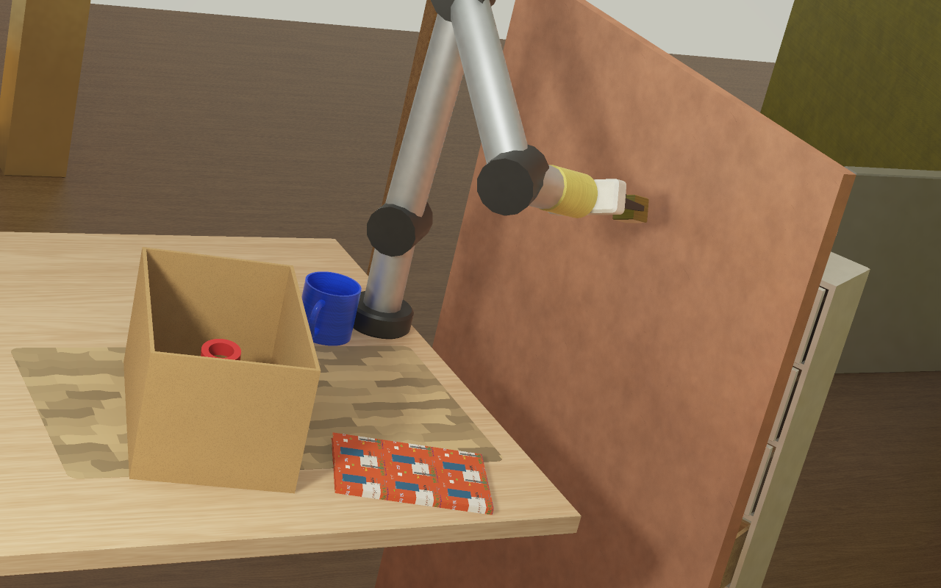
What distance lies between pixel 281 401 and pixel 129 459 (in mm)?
205

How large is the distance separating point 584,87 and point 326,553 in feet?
4.303

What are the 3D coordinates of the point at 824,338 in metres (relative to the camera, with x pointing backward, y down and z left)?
(-3.241, 0.083, -0.658)

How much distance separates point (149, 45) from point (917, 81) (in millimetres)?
2737

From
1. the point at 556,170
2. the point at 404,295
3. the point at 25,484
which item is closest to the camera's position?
the point at 25,484

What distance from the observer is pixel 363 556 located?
3.579 metres

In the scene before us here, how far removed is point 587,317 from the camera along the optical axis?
2660 mm

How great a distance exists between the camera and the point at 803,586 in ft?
12.679

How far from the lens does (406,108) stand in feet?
12.315

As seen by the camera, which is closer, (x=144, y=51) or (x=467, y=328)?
(x=467, y=328)

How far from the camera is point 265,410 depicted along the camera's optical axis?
2.067 meters

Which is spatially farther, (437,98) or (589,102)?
(589,102)

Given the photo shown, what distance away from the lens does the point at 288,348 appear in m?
2.256

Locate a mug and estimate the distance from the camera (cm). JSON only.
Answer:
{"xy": [331, 306], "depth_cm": 249.3}

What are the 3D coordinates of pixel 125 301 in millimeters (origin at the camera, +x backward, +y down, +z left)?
(-2503, 11, 496)

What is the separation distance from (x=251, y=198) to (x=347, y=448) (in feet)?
10.116

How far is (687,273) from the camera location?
2.439 metres

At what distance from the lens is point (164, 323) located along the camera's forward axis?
2.317 meters
